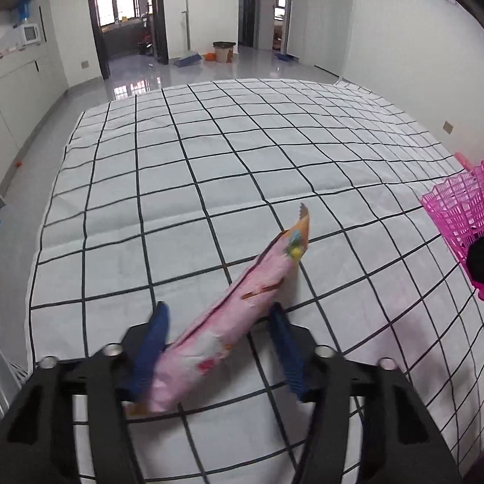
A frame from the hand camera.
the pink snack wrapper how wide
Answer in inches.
0.7 inches.
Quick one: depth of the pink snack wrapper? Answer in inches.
3.2 inches.
